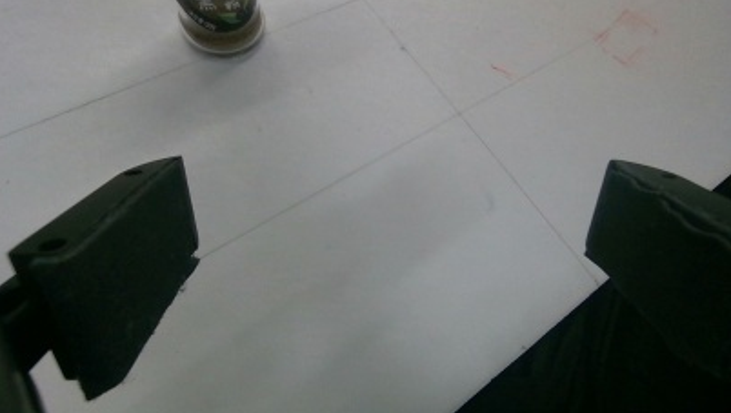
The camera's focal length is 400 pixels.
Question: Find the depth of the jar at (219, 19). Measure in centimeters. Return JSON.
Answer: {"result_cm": 17.9}

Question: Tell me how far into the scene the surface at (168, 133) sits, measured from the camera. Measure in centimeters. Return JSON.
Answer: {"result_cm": 18.2}

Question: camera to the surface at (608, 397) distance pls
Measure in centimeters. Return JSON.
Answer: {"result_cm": 16.5}

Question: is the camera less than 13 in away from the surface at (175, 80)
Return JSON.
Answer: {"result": true}

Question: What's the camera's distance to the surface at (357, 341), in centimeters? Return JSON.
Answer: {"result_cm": 15.9}

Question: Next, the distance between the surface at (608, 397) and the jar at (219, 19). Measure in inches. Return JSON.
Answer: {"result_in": 9.3}

